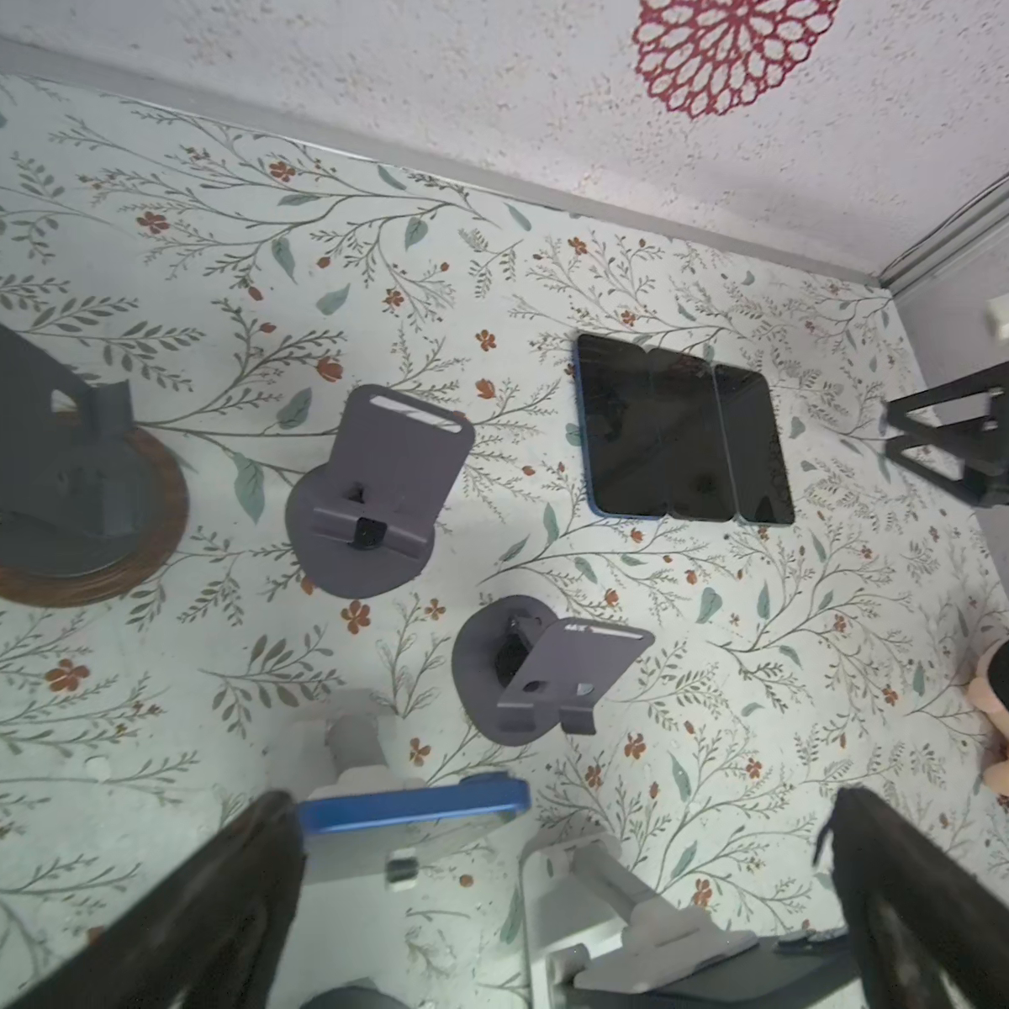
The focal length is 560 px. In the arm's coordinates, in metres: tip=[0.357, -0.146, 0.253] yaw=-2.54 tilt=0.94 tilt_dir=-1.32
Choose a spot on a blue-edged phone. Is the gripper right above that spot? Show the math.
Blue-edged phone: pixel (412, 804)
Spot straight below the gripper: (449, 798)
Error right in the picture ≈ -0.011 m
Error up in the picture ≈ -0.001 m
Picture right, in the arm's axes = (cos(yaw), sin(yaw)) = (cos(-2.54), sin(-2.54)) = (-0.824, -0.566)
Picture up, in the arm's axes = (-sin(yaw), cos(yaw)) = (0.566, -0.824)
Move = error right × picture right + error up × picture up = -0.011 × (-0.824, -0.566) + (-0.001) × (0.566, -0.824) = (0.008, 0.007) m
New position = tip + move = (0.357, -0.146) + (0.008, 0.007) = (0.365, -0.139) m
Length of the move = √(0.008² + 0.007²) = 0.011 m
Lined up (within 0.02 m)? 0.011 < 0.02, so yes
